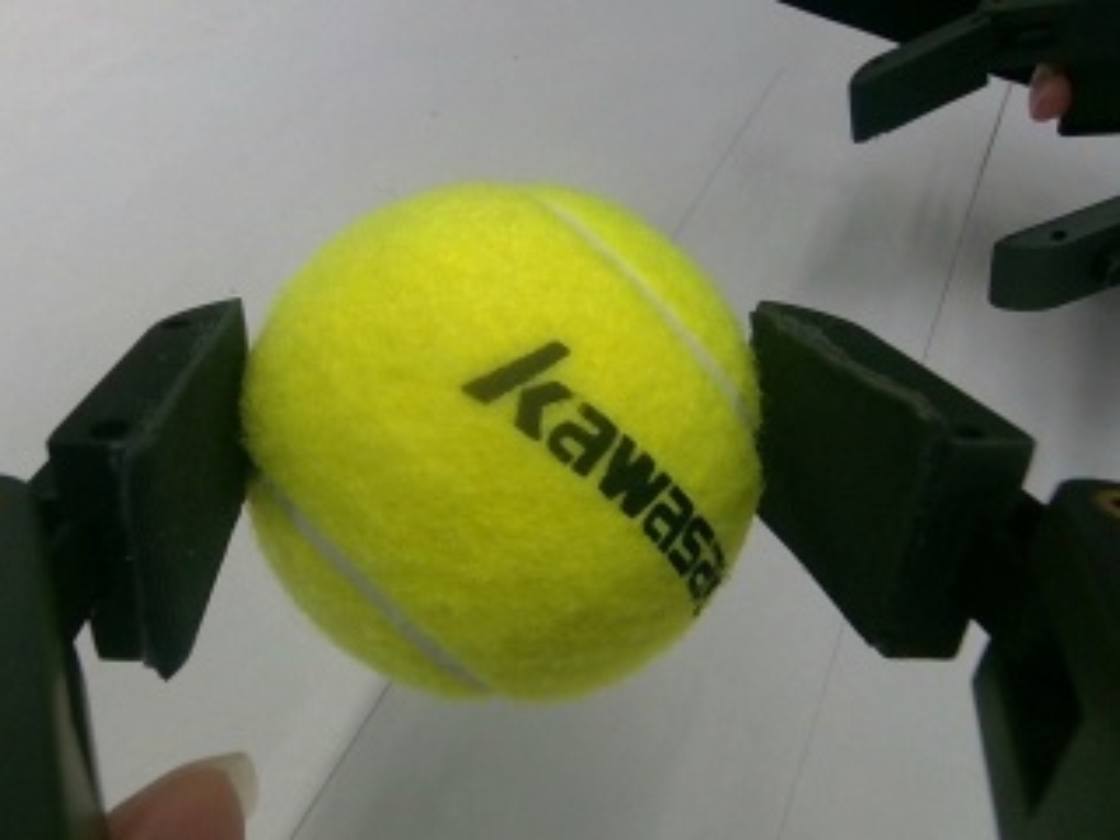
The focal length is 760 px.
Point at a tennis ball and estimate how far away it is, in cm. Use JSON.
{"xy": [502, 379], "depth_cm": 6.7}
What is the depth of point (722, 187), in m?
0.30
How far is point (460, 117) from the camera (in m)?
0.30
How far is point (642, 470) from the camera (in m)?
0.07
